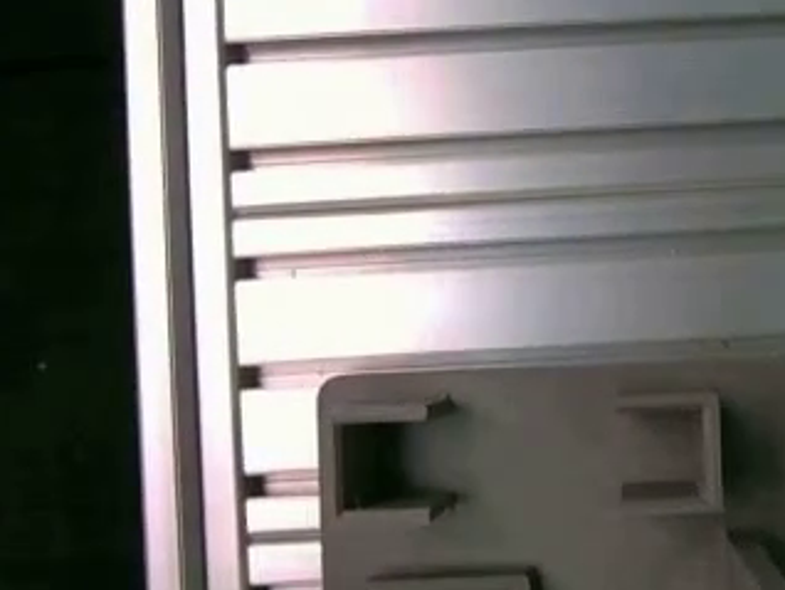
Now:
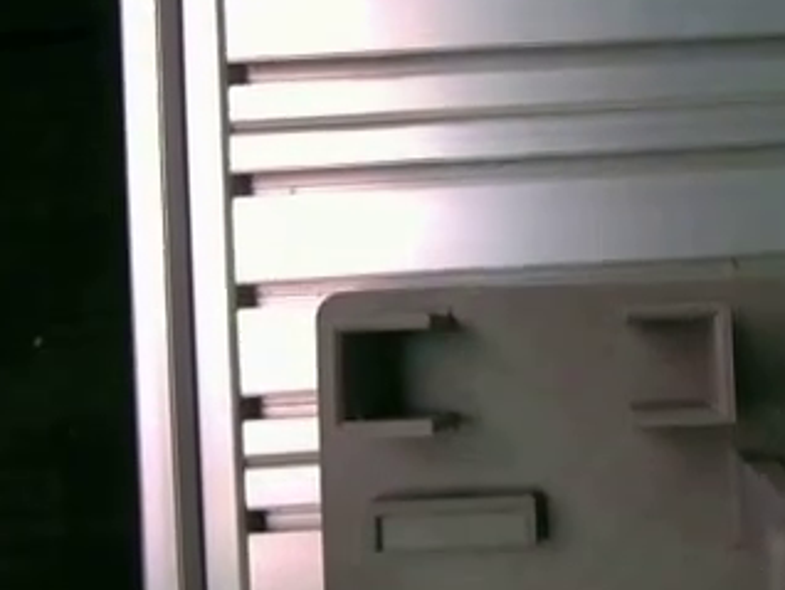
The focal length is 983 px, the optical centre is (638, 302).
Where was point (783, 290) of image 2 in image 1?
[771, 372]
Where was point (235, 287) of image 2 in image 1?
[239, 368]
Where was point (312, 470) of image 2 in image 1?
[313, 546]
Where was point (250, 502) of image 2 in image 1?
[253, 577]
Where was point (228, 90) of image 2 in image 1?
[231, 176]
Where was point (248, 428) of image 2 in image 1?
[251, 505]
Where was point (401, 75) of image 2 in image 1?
[400, 161]
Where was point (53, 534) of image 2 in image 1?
[56, 556]
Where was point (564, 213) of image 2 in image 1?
[558, 296]
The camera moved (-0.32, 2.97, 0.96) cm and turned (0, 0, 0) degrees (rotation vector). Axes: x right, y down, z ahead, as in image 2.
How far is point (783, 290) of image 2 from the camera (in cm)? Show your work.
Same point in image 1: (771, 372)
Lens distortion: small
Without the rotation = (771, 372) rotated by (0, 0, 0) degrees = (771, 372)
Shift in y = 372 − 290 = 82 px
Pixels from centre = 372 − 302 = 70 px
Depth = (focal length × move down − pixels from centre × move ahead) ÷ shift = (983 × 2.97 − 70 × 0.96) ÷ 82 = (2919.51 − 67.2) ÷ 82 = 2852.31 ÷ 82 = 34.8 cm
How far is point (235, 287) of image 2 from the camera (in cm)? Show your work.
Same point in image 1: (239, 368)
Lens distortion: small
Without the rotation = (239, 368) rotated by (0, 0, 0) degrees = (239, 368)
Shift in y = 368 − 287 = 81 px
Pixels from centre = 368 − 302 = 66 px
Depth = (focal length × move down − pixels from centre × move ahead) ÷ shift = (983 × 2.97 − 66 × 0.96) ÷ 81 = (2919.51 − 63.36) ÷ 81 = 2856.15 ÷ 81 = 35.3 cm
